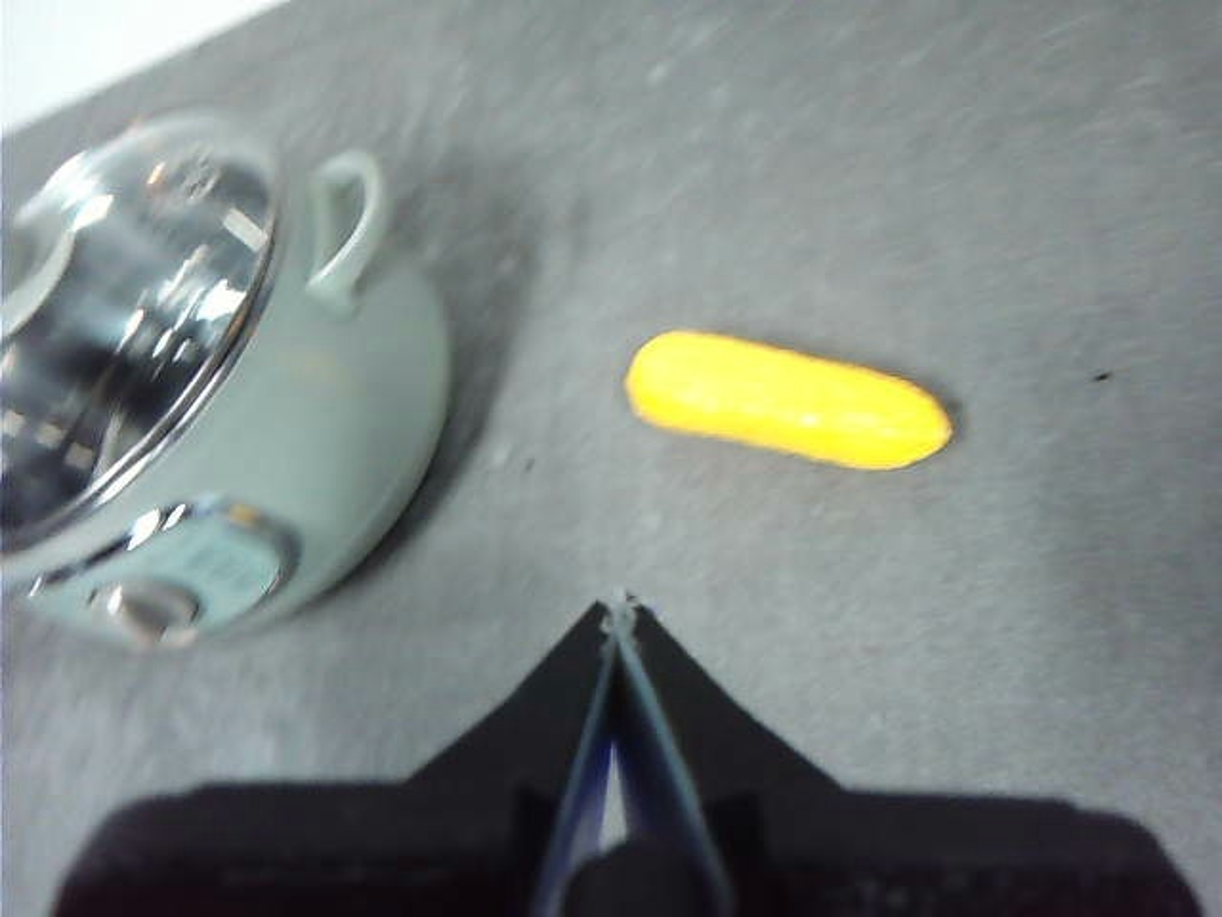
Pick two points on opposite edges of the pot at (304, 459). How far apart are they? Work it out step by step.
Physical size ≈ 24.2 cm
Edges: (225, 111), (225, 635)
Size in the image = 635 - 111 = 524 px
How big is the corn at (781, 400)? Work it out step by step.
Physical size ≈ 13.4 cm
Edges: (629, 368), (952, 436)
Size in the image = √((952 - 629)² + (436 - 368)²) = 330 px
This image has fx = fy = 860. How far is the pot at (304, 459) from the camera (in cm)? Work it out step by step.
Distance from the camera = focal length · physical size / size in the image = 860 · 24.2 / 524 = 39.7 cm
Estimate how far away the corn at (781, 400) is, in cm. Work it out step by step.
Distance from the camera = focal length · physical size / size in the image = 860 · 13.4 / 330 = 34.9 cm
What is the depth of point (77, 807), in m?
0.451
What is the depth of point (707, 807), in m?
0.073
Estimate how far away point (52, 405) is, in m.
0.462
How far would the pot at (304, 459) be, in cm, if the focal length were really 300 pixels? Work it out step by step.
Distance from the camera = focal length · physical size / size in the image = 300 · 24.2 / 524 = 13.9 cm
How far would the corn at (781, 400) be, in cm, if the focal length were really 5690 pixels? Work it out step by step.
Distance from the camera = focal length · physical size / size in the image = 5690 · 13.4 / 330 = 231.0 cm
